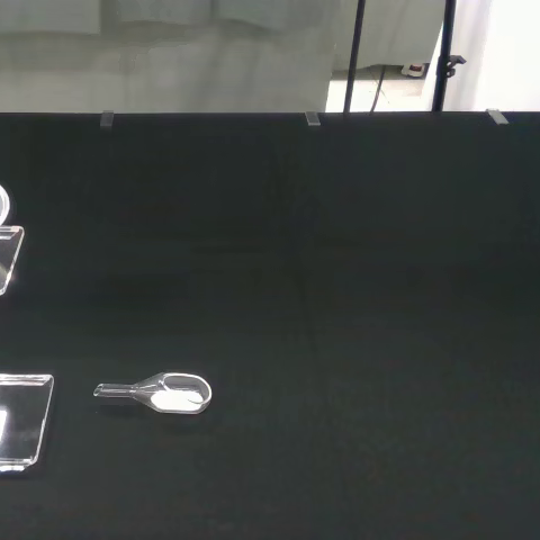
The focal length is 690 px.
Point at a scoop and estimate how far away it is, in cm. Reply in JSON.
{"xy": [165, 393], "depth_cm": 62.6}
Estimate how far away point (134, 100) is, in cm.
131.8
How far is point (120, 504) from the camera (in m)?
0.548
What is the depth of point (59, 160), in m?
0.944
